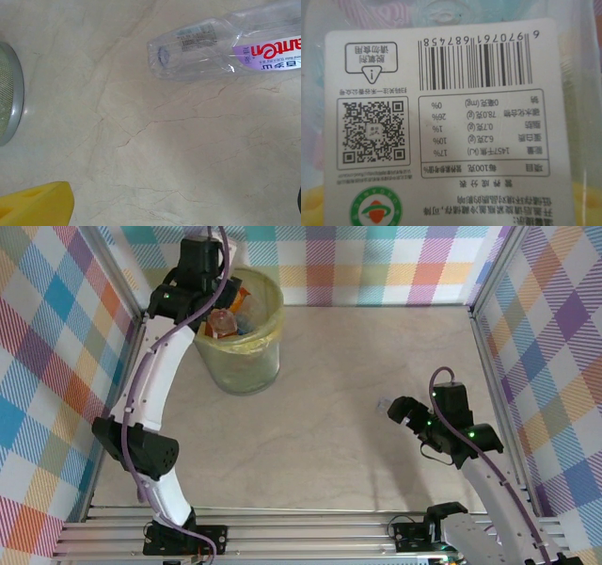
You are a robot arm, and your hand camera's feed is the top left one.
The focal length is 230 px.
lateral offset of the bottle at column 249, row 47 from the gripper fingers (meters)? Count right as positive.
0.049
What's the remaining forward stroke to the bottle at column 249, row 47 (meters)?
0.107
